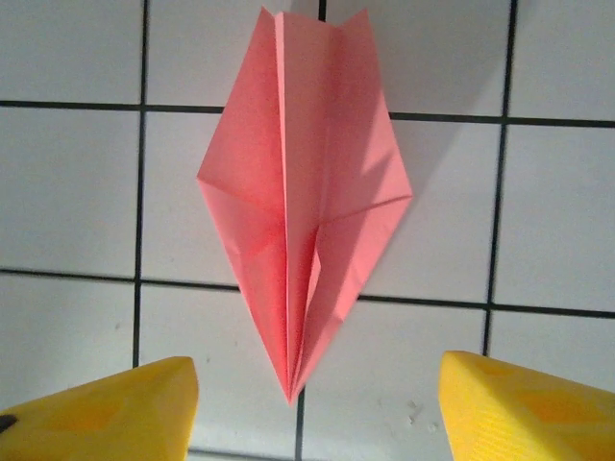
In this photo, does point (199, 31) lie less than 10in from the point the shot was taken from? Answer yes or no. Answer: Yes.
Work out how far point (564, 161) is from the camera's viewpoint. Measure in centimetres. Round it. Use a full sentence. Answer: From where the picture was taken, point (564, 161) is about 20cm away.
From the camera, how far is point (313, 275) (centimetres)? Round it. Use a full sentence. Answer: The distance from the camera to point (313, 275) is 20cm.
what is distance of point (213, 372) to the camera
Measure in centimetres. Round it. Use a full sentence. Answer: In camera coordinates, point (213, 372) has a depth of 22cm.
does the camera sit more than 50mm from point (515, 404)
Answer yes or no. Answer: Yes.
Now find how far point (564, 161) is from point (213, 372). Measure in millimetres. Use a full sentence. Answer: From point (213, 372) to point (564, 161) it is 225mm.
